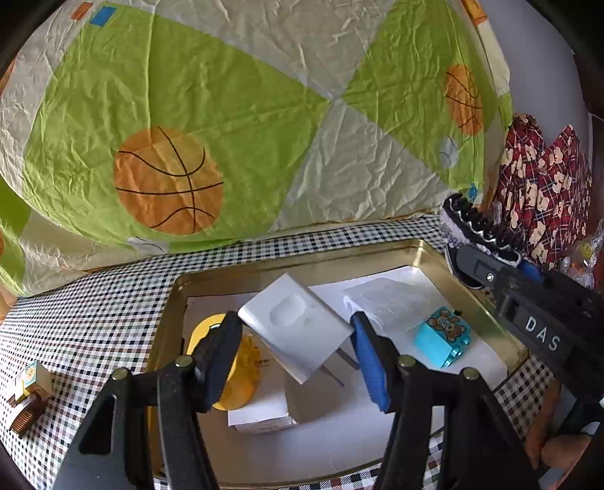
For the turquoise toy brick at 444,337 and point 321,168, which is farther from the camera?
point 321,168

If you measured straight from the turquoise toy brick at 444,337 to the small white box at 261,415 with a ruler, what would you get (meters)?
0.144 m

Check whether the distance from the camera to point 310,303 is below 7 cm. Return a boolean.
false

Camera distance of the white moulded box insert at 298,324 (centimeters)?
10.5 cm

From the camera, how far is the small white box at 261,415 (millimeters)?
119 mm

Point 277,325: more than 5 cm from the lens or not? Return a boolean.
true

